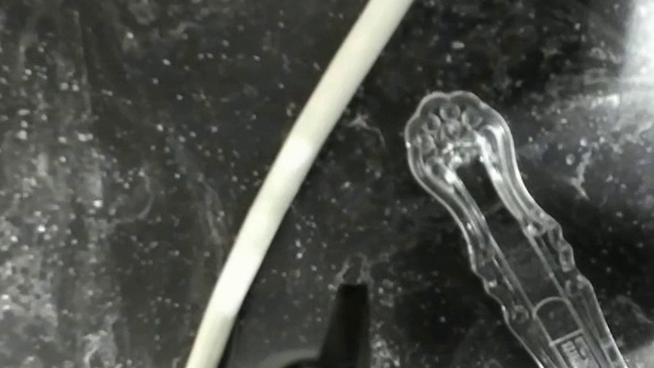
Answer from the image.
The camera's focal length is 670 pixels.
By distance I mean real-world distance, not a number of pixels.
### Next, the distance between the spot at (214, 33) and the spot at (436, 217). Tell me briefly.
I get 7.7cm.

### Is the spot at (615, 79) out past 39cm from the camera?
No

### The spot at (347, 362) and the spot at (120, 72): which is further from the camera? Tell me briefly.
The spot at (120, 72) sits farther back.

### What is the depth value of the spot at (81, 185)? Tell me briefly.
21.0cm, roughly.

